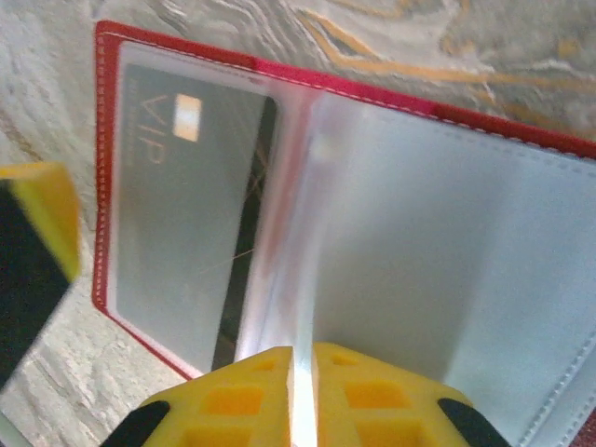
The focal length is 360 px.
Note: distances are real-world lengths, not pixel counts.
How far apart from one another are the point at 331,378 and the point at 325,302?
0.027 metres

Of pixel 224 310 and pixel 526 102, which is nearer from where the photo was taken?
pixel 526 102

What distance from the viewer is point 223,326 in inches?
4.65

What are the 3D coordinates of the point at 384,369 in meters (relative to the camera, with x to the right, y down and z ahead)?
(0.018, 0.030, 0.075)

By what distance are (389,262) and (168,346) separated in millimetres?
94

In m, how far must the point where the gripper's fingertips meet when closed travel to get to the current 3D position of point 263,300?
0.023

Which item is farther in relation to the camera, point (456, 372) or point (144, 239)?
point (144, 239)

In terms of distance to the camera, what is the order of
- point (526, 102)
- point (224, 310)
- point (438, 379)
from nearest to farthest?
point (526, 102), point (438, 379), point (224, 310)

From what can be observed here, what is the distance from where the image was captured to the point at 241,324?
11.4cm

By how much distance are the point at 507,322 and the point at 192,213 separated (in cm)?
9.0

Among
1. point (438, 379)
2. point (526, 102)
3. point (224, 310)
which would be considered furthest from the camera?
point (224, 310)

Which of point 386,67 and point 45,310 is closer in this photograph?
point 386,67

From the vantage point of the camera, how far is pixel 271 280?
105mm

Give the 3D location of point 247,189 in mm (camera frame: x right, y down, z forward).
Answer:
(-15, -10, 102)

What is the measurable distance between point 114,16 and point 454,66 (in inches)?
4.08

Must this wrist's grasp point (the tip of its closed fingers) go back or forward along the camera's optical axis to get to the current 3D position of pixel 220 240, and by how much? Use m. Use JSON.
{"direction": "forward", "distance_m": 0.018}

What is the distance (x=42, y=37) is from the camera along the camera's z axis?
132 mm

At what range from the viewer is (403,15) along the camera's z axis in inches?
2.90

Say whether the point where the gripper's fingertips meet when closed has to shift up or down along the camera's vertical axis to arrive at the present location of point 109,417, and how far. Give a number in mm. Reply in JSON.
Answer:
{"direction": "down", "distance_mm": 57}

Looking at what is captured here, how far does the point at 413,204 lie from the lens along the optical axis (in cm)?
8.0

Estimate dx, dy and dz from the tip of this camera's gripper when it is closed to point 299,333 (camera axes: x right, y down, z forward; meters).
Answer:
(-0.001, -0.004, 0.011)

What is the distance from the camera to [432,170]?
0.077 metres

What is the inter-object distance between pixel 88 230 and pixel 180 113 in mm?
71

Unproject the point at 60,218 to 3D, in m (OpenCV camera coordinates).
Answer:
(-0.071, -0.002, 0.108)

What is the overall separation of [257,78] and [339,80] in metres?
0.023

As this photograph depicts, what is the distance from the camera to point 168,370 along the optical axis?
0.459ft

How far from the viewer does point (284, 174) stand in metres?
0.095
